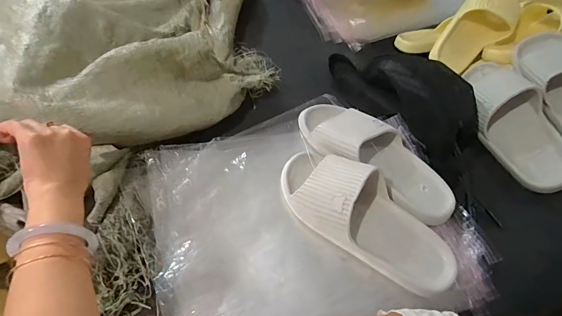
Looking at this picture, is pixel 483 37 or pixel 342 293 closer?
pixel 342 293

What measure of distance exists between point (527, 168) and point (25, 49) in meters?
0.822

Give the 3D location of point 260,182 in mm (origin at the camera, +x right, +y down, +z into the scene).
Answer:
(-31, 39, 507)

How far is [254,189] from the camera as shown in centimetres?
50.0

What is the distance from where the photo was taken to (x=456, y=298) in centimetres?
41.9

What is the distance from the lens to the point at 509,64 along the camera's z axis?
623 mm

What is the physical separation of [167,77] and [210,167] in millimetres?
189

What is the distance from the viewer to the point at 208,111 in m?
0.559

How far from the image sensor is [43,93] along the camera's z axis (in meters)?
0.458

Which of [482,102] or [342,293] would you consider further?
[482,102]

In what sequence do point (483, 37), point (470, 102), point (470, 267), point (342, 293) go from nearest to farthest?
point (342, 293)
point (470, 267)
point (470, 102)
point (483, 37)

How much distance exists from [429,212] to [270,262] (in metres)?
0.253

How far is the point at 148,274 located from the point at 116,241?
2.47 inches

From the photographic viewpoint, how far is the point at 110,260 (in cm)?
42.6

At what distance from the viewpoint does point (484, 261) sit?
1.422ft

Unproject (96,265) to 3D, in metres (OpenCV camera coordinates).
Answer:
(-0.234, 0.137, 0.413)

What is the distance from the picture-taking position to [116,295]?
1.350 ft

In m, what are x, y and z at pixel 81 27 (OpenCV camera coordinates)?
(-0.349, -0.227, 0.592)

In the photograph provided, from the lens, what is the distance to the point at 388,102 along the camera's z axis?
628 millimetres

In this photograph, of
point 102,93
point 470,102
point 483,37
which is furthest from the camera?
point 483,37

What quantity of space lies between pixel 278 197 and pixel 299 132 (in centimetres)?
12.8

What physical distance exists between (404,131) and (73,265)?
20.71 inches
